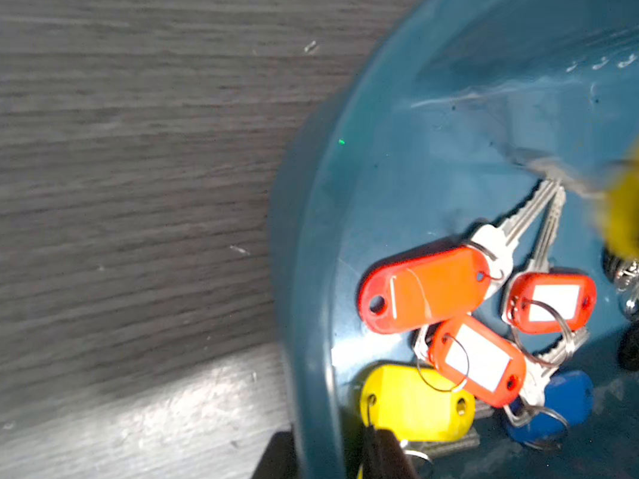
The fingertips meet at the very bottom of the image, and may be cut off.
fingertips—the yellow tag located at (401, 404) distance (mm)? 41 mm
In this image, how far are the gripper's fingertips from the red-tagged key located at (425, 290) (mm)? 55 mm
